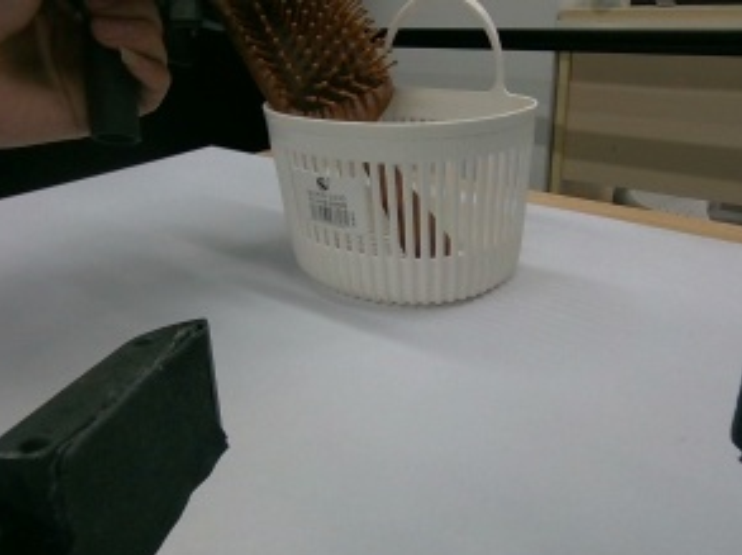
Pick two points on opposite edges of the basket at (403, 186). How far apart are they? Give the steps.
Real span: about 15.5 cm
Edge pixels: (291, 242), (533, 115)
Apparent span = sqrt((533 - 291)^2 + (242 - 115)^2) = 273 px
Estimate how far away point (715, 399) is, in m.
0.233
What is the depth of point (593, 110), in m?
1.402
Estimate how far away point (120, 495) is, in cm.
6.5
